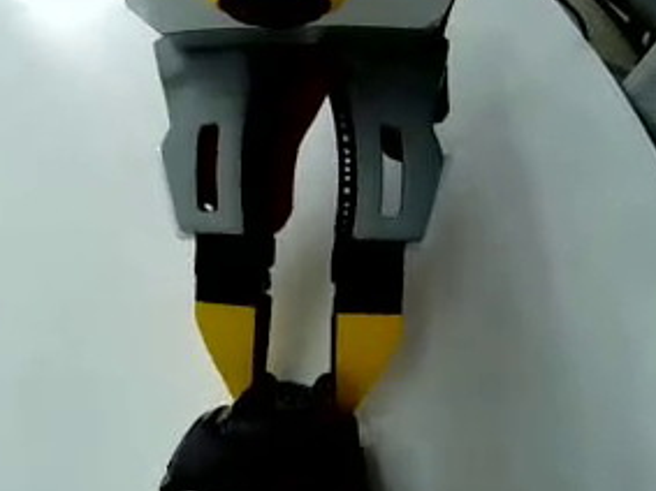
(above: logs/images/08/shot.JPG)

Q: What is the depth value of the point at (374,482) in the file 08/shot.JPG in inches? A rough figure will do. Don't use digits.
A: Six inches.
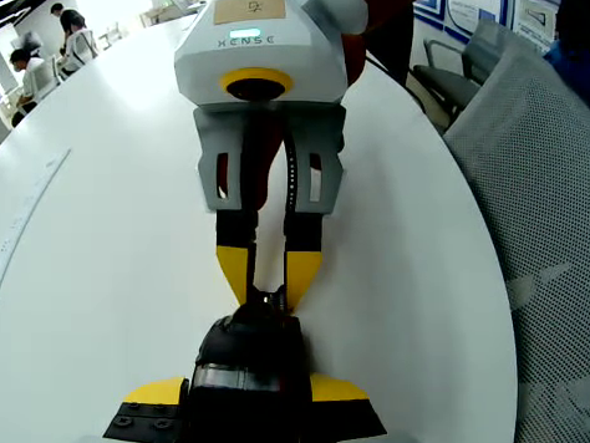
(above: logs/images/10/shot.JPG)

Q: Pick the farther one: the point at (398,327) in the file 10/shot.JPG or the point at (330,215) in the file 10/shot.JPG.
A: The point at (330,215) in the file 10/shot.JPG.
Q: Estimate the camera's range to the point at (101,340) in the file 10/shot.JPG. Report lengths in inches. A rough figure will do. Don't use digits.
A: Six inches.
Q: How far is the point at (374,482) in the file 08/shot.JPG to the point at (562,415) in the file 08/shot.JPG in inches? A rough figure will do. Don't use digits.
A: Three inches.
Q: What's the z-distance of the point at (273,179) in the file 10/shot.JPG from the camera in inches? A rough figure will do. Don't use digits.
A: Ten inches.
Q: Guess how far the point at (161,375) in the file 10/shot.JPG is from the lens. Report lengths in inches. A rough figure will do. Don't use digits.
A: Six inches.
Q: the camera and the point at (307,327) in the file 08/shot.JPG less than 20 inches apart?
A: Yep.
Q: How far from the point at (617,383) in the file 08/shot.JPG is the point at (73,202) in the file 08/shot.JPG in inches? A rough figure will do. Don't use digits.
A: Eleven inches.
